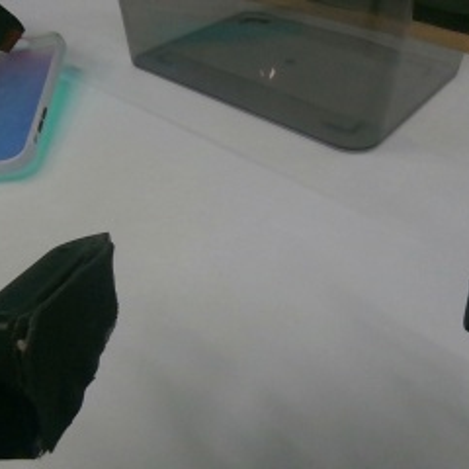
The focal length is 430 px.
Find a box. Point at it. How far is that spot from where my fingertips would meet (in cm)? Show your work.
Where the fingertips would meet: pixel (281, 258), depth ≈ 11.2 cm
Box: pixel (319, 63), depth ≈ 23.4 cm
Ahead = object depth - fingertip depth = 23.4 - 11.2 = 12.2 cm
Right of the fingertips ≈ 3.1 cm
Down from the fingertips ≈ -10.0 cm
Distance = √(ahead² + right² + down²) = √(12.2² + 3.1² + (-10.0)²) = 16.1 cm
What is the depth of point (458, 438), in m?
0.142
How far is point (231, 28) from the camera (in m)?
0.259
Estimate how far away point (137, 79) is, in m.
0.334
